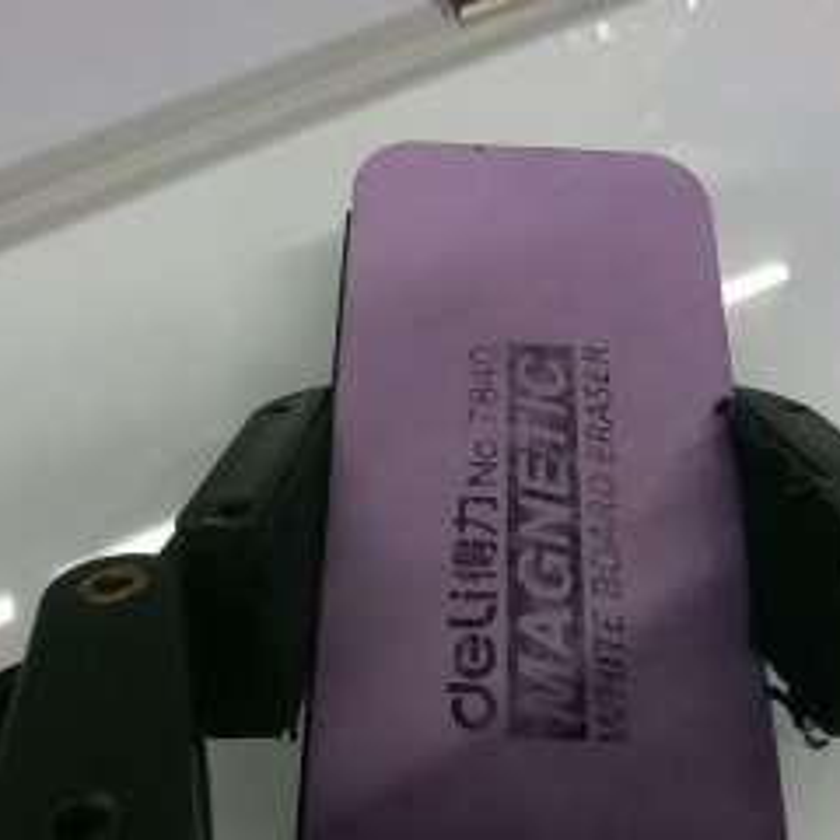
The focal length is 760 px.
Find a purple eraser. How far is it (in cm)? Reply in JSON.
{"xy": [540, 708], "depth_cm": 7.6}
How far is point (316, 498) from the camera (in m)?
0.082
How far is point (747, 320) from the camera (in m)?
0.132
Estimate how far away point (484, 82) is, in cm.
15.2
